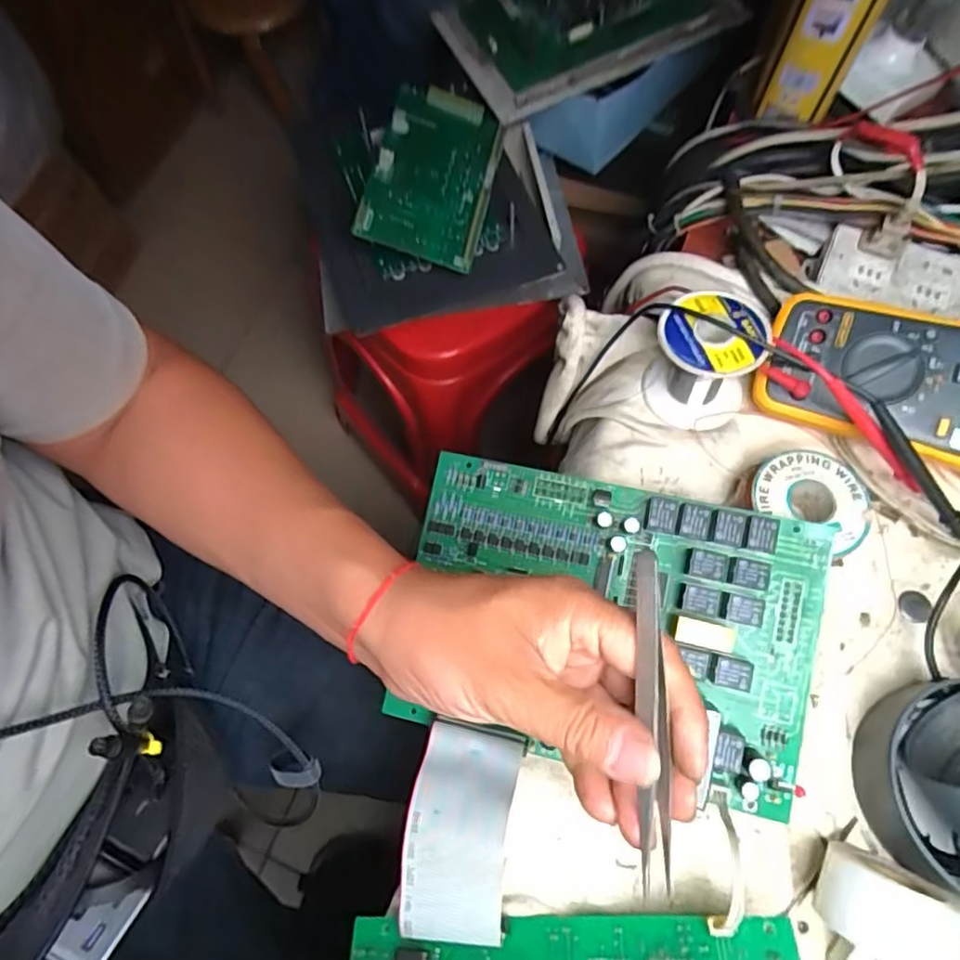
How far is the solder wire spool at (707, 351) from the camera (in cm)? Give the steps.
Edge pixels: (707, 290), (707, 430)
Real size ≈ 8.9 cm
Size in pixels = 430 - 290 = 140 px
Focal length ≈ 620 px
Distance = focal length * real size / size in pixels = 620 * 8.9 / 140 = 39.4 cm
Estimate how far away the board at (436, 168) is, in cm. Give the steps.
Edge pixels: (462, 96), (407, 255)
Real size ≈ 17.1 cm
Size in pixels = sqrt((462 - 407)^2 + (255 - 96)^2) = 168 px
Distance = focal length * real size / size in pixels = 620 * 17.1 / 168 = 63.1 cm
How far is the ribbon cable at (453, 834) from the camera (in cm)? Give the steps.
Edge pixels: (475, 726), (448, 943)
Real size ≈ 11.0 cm
Size in pixels = sqrt((475 - 448)^2 + (943 - 726)^2) = 219 px
Distance = focal length * real size / size in pixels = 620 * 11.0 / 219 = 31.1 cm
